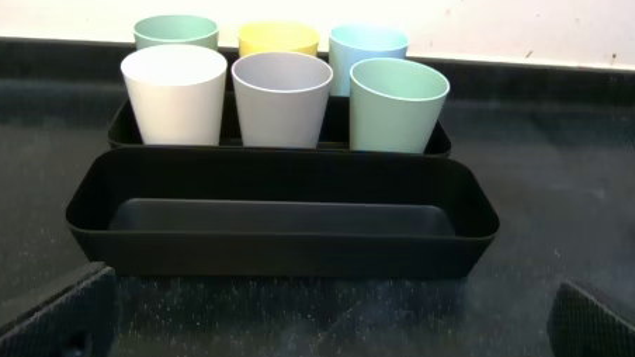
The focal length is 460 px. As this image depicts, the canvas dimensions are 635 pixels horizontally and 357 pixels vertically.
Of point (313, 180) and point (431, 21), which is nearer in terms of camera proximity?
point (313, 180)

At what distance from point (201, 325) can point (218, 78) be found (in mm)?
176

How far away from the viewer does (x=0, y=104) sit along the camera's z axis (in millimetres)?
449

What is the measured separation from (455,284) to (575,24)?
35.9 centimetres

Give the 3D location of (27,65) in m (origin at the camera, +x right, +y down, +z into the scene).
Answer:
(-0.316, -0.123, 0.482)

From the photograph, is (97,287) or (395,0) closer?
(97,287)

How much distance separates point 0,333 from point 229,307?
0.211 metres

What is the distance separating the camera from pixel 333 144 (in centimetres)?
41.9

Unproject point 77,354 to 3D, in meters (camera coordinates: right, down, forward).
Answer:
(-0.045, 0.033, 0.085)

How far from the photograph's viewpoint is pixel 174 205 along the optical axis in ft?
1.122

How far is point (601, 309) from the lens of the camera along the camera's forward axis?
3.21 inches

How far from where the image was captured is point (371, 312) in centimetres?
27.8

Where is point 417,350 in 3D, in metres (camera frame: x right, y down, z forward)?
(0.056, 0.096, 0.259)

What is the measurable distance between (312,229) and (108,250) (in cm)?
13.5

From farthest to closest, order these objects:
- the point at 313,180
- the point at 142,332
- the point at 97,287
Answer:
the point at 313,180, the point at 142,332, the point at 97,287

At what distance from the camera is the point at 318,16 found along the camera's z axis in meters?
0.474

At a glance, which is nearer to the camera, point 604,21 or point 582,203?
point 582,203

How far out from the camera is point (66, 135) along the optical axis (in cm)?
41.1

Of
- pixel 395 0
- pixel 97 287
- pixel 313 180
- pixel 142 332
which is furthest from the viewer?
pixel 395 0

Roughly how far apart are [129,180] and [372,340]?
20.4cm

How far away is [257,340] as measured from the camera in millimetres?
256

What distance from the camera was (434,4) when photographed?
0.468 meters

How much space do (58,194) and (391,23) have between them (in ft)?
1.162
